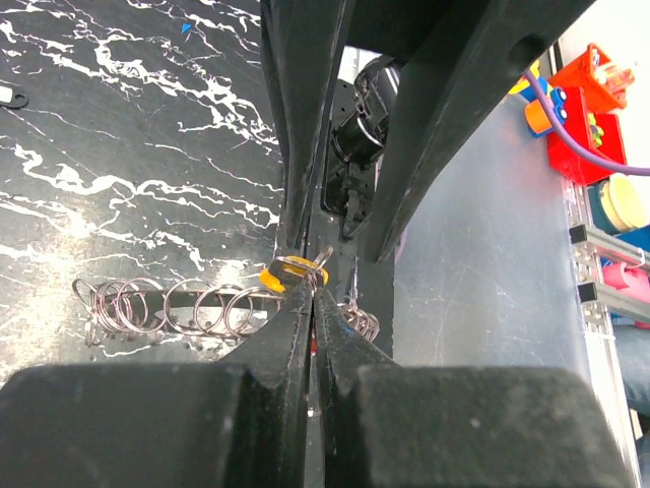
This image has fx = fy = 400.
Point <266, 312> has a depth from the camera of 15.5 inches.
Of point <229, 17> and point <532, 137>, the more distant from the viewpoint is point <532, 137>.
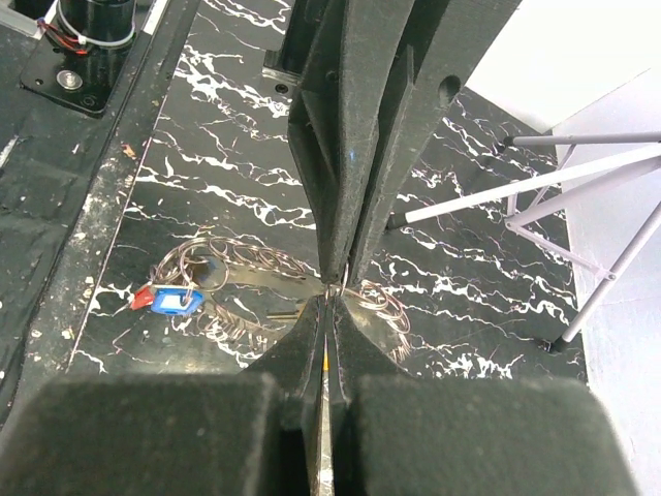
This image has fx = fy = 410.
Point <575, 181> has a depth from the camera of 30.4 inches.
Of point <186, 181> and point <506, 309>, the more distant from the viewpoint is point <506, 309>.
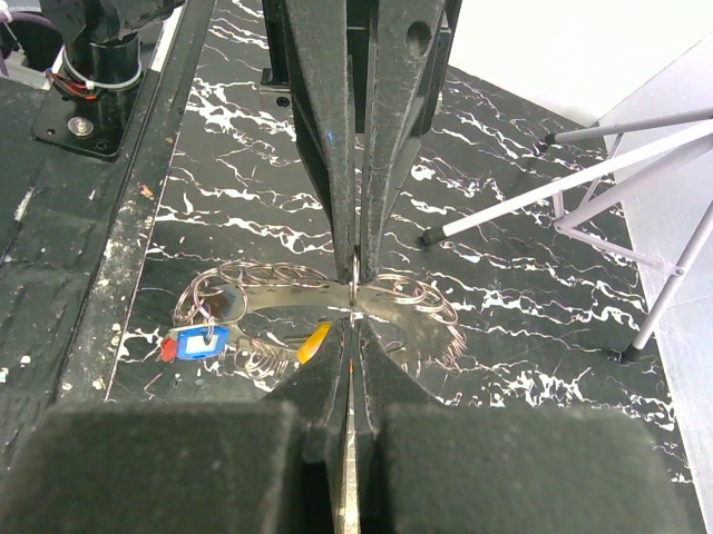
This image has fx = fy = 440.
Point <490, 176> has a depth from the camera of 24.7 inches.
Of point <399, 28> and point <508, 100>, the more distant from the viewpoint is point <508, 100>.
